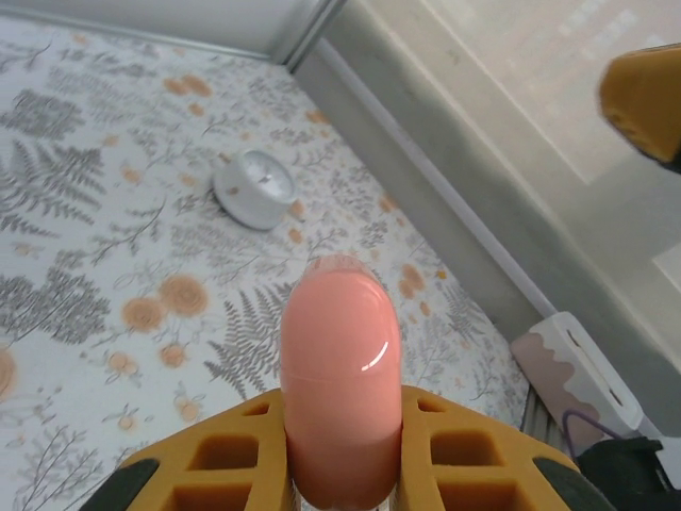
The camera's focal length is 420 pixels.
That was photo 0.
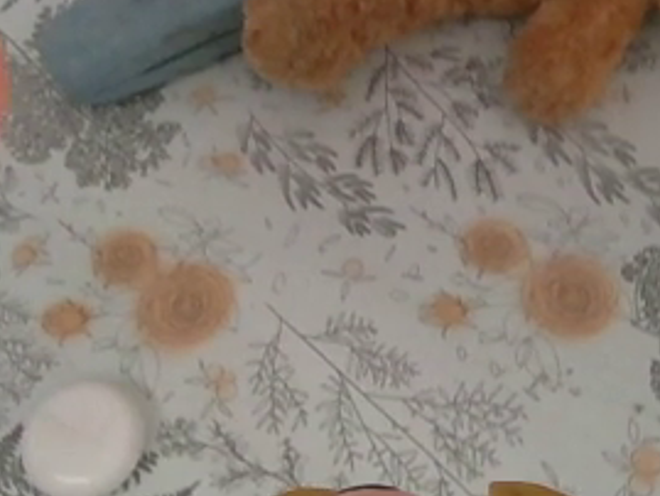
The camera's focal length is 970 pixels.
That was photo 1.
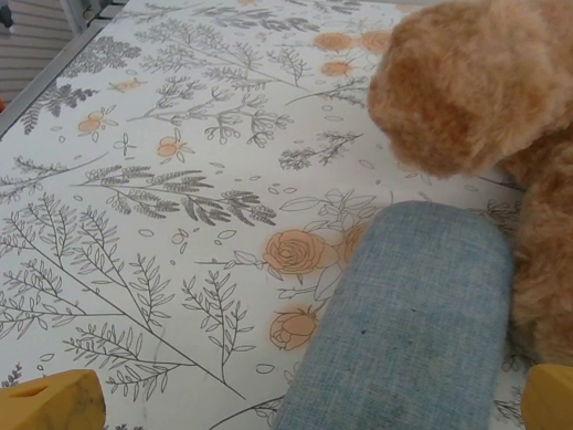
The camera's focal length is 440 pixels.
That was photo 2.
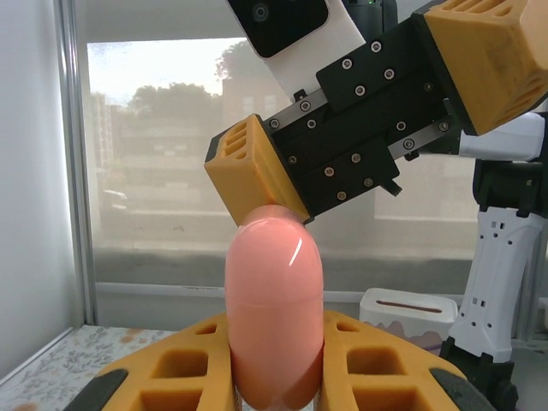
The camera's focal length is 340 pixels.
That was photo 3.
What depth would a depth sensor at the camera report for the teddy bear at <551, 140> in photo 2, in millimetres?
approx. 191 mm
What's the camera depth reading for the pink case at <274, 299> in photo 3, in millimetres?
approx. 63 mm
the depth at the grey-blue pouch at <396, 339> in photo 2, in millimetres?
approx. 136 mm
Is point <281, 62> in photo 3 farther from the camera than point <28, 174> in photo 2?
no
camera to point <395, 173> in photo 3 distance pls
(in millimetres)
approx. 178 mm
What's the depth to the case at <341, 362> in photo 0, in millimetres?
approx. 63 mm
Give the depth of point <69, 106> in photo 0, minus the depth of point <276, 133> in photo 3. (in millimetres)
199 mm
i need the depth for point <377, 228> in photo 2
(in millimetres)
approx. 174 mm
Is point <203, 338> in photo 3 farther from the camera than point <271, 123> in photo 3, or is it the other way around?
point <271, 123> in photo 3
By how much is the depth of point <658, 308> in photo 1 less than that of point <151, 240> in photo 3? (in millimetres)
460 mm
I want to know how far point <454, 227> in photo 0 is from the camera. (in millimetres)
approx. 814 mm
